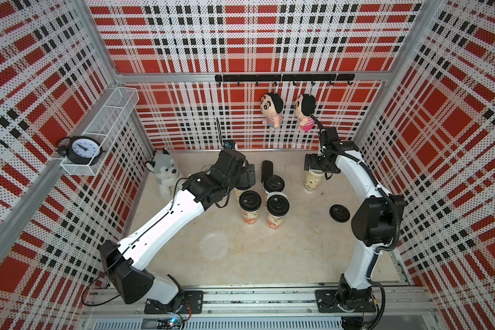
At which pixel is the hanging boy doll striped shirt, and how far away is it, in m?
(272, 105), 0.929 m
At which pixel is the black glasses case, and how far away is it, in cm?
(267, 167), 113.7 cm
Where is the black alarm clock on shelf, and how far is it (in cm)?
(85, 151), 65.2 cm
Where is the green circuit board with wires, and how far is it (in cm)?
(173, 322), 70.4 cm
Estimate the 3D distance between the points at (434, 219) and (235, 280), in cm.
74.8
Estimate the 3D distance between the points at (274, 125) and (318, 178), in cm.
31.7
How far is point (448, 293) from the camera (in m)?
0.693
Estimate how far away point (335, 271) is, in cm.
82.6
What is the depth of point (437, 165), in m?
0.724
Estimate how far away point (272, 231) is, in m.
0.912
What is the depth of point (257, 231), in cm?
92.2
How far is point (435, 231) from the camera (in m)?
0.733
